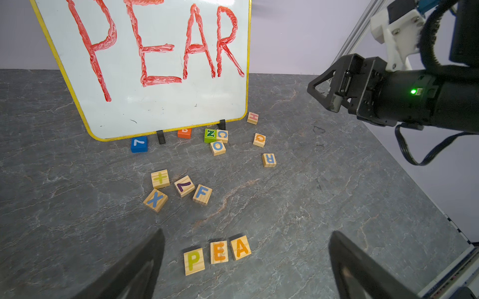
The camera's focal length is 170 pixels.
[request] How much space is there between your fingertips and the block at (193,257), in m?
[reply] Distance is 0.228 m.
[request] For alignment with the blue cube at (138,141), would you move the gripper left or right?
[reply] left
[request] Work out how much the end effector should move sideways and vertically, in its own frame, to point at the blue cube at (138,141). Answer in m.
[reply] Move 0.224 m left and 0.067 m down.
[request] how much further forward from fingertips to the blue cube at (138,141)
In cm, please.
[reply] Approx. 27.1 cm.
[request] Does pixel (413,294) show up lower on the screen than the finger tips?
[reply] Yes.
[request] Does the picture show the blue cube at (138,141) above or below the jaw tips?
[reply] In the picture, the blue cube at (138,141) is above the jaw tips.
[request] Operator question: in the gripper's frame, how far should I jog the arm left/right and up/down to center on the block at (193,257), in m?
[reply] Move the gripper 0.078 m left and 0.186 m down.
